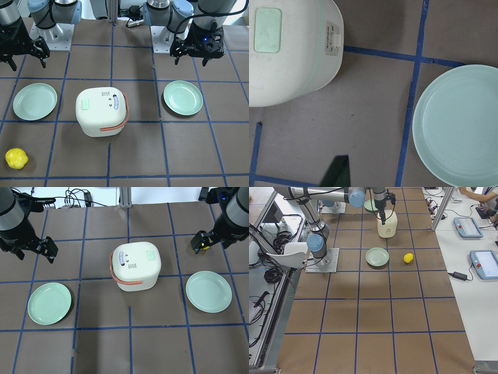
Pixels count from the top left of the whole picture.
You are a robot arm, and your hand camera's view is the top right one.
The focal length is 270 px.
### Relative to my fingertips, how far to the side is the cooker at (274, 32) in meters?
0.148 m to the left

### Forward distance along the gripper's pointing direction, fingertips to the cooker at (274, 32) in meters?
0.117 m

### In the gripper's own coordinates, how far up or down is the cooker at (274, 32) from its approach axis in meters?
0.077 m up

